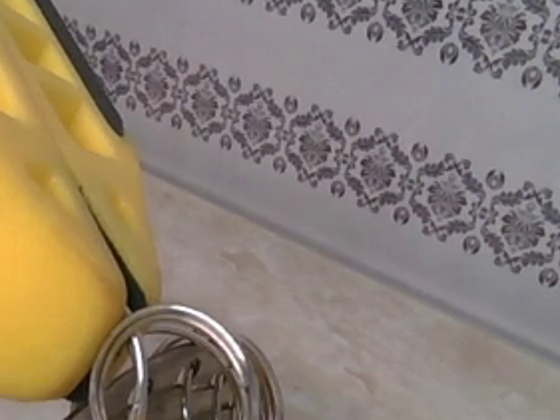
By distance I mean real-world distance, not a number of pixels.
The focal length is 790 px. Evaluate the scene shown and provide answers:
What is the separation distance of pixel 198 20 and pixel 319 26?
0.123 metres

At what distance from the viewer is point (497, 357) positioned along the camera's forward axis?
0.584 metres

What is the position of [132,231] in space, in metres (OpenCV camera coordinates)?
(-0.017, 0.003, 0.090)

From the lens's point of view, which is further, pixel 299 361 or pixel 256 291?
pixel 256 291

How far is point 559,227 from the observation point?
23.46 inches

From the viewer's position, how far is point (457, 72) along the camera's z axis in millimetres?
603

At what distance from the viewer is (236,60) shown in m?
0.704

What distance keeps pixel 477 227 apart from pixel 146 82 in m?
0.340

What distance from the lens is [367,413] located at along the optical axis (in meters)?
0.508

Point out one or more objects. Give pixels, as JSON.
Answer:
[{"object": "grey coiled metal keyring", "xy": [206, 387]}]

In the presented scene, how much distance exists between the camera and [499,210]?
0.615 meters

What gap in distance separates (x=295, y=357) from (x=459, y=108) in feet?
0.720

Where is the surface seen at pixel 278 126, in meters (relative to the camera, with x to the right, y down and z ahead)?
(-0.004, -0.071, 0.701)

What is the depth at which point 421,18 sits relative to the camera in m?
0.606

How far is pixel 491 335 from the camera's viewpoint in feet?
1.997

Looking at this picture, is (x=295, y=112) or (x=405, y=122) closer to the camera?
(x=405, y=122)

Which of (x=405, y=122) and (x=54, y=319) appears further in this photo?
(x=405, y=122)
